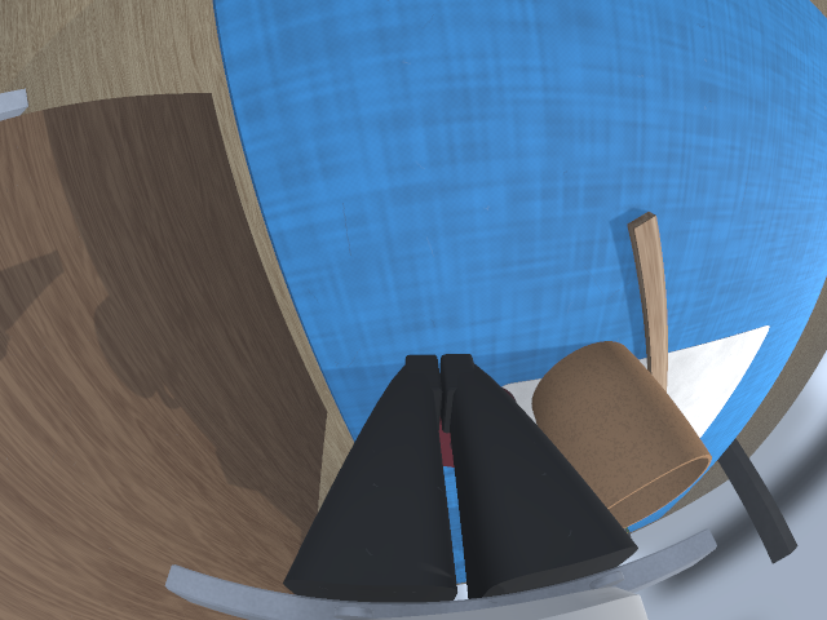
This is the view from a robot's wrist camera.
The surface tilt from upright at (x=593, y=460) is 1°.
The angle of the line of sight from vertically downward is 34°.
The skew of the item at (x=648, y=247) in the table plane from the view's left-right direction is 58°.
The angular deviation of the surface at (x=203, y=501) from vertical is 0°.
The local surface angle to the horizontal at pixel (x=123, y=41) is 0°.
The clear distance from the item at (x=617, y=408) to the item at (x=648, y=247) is 13 mm.
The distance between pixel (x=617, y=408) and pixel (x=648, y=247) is 88 mm.
